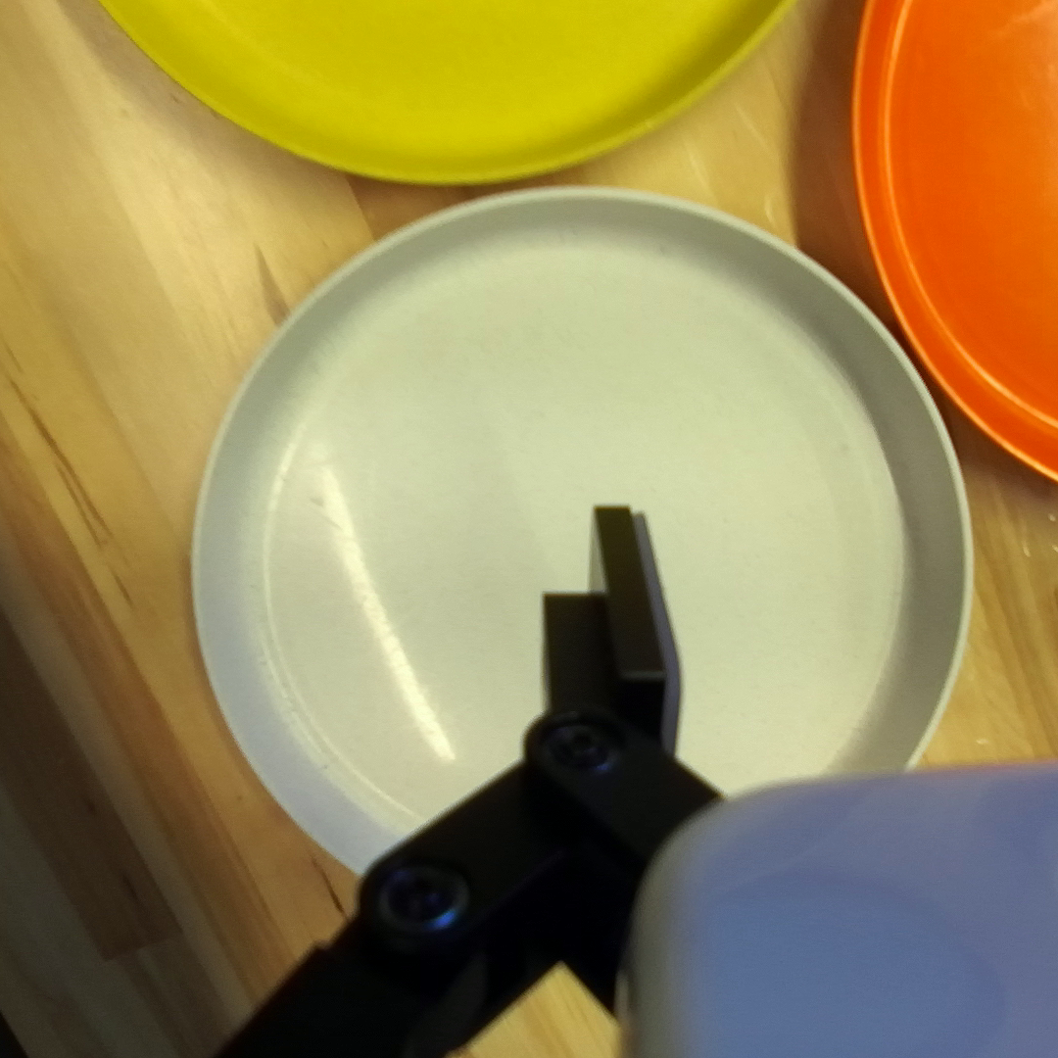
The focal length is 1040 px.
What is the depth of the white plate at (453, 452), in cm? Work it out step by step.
True span ≈ 24.5 cm
Edge pixels: (192, 578), (948, 435)
Apparent span = √((948 − 192)² + (578 − 435)²) = 769 px
Depth = focal length × true span / apparent span = 1040 × 24.5 / 769 = 33.1 cm
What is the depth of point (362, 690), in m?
0.37
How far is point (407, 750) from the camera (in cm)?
37.2
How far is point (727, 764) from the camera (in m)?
0.37
